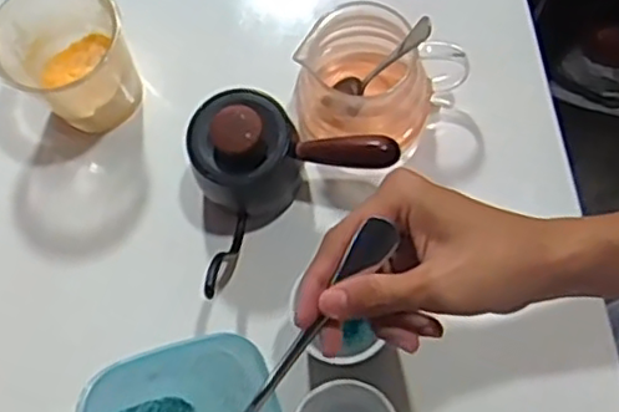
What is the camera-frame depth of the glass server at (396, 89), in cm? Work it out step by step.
Opposite edges: (312, 27), (451, 106)
Actual size across the view ≈ 11.9 cm
Apparent size = √((451 - 312)² + (106 - 27)²) = 160 px
Focal length ≈ 740 px
Depth = focal length · actual size / apparent size = 740 · 11.9 / 160 = 55.0 cm
